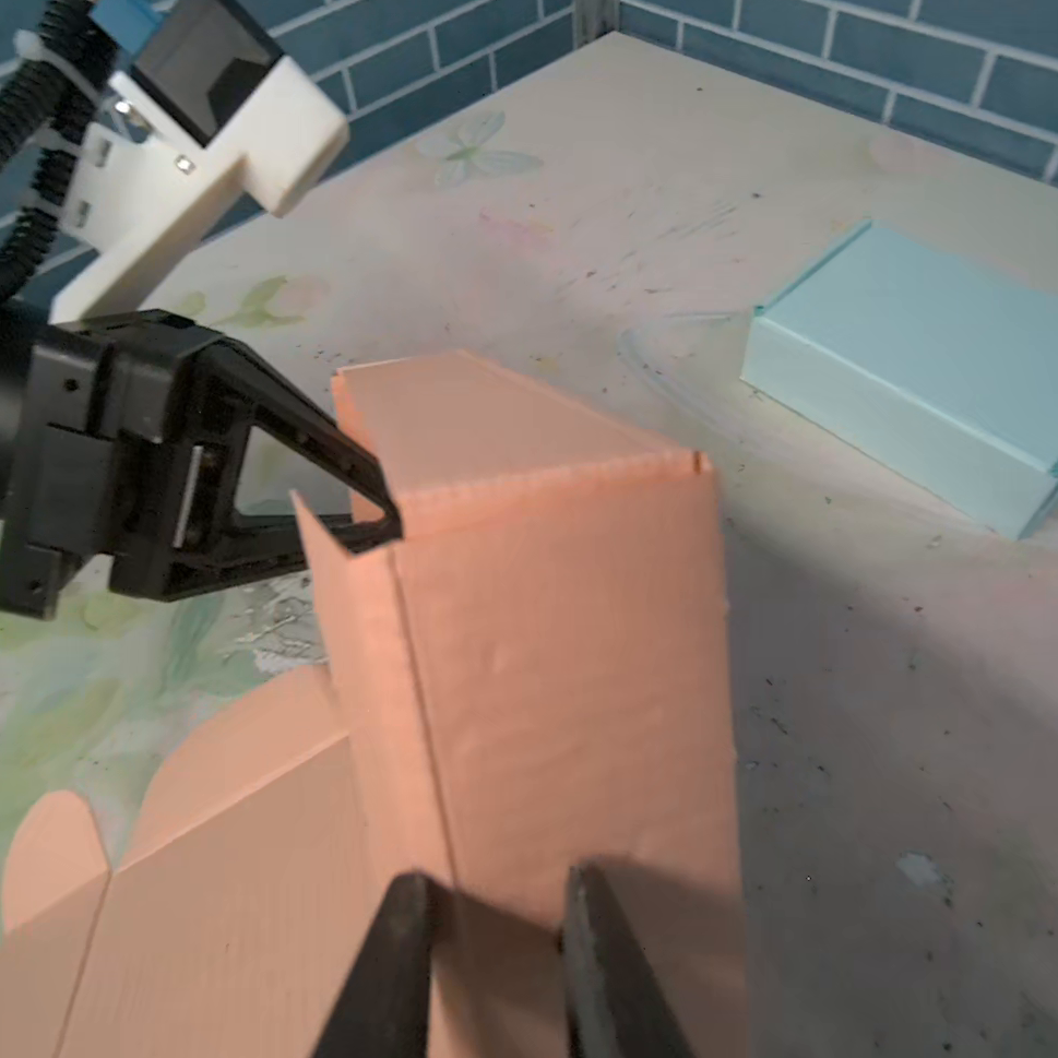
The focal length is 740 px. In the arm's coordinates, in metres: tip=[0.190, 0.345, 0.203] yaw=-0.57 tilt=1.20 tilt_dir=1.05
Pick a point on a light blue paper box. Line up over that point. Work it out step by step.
Light blue paper box: pixel (953, 370)
Spot straight below the gripper: (479, 909)
Error right in the image: about 0.201 m
Error up in the image: about 0.237 m
Image right, in the arm's axes = (cos(yaw), sin(yaw)) = (cos(-0.57), sin(-0.57)) = (0.842, -0.540)
Image up, in the arm's axes = (-sin(yaw), cos(yaw)) = (0.540, 0.842)
Move = error right * image right + error up * image up = 0.201 * (0.842, -0.540) + 0.237 * (0.540, 0.842) = (0.297, 0.091) m
Goal = tip + move = (0.190, 0.345) + (0.297, 0.091) = (0.487, 0.436) m
Distance to move = sqrt(0.297^2 + 0.091^2) = 0.311 m
Lined up to begin with (within 0.02 m)? 0.311 >= 0.02, so no
